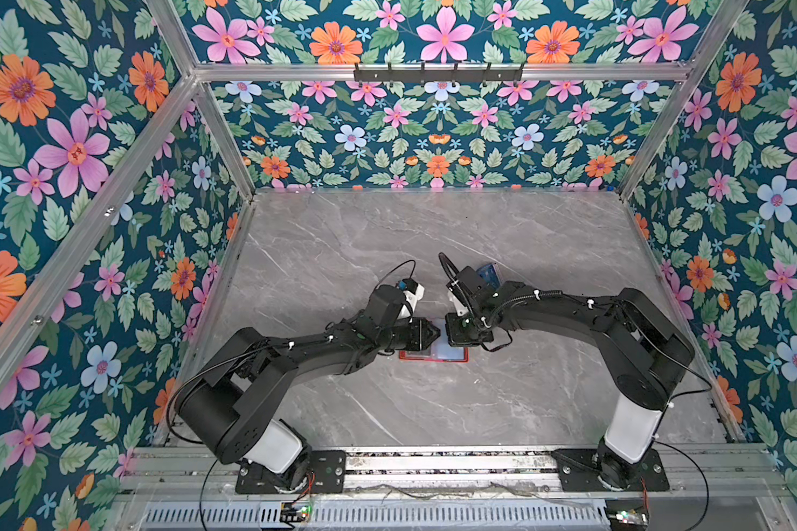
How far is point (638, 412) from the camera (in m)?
0.551
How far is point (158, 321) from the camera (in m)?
0.875
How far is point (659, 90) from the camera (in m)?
1.002
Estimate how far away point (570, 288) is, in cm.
101.6
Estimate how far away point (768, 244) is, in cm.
77.2
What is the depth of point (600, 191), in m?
1.247
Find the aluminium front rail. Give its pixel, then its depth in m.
(147, 477), 0.776 m
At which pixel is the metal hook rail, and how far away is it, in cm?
(488, 76), 93.2 cm
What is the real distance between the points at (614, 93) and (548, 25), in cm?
27.7
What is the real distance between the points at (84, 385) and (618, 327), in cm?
86.3
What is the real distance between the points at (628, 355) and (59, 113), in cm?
90.2
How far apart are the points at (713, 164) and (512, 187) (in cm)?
51.4
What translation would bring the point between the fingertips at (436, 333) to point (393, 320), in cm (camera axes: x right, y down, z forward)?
-8.7, -6.4, -15.2
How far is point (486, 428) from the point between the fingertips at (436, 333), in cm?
21.7
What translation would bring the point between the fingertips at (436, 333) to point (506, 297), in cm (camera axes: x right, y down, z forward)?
11.1, -11.7, -20.6
